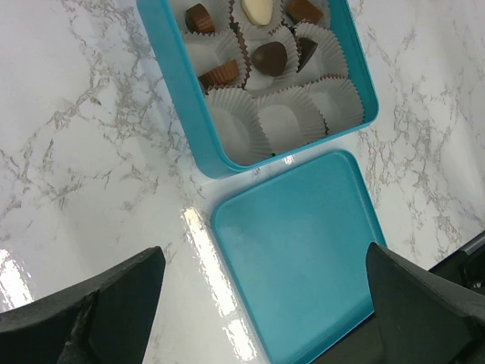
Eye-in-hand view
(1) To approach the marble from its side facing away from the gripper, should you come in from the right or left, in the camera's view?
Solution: left
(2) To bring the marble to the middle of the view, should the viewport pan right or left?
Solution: left
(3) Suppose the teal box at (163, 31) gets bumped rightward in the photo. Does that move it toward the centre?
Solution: yes
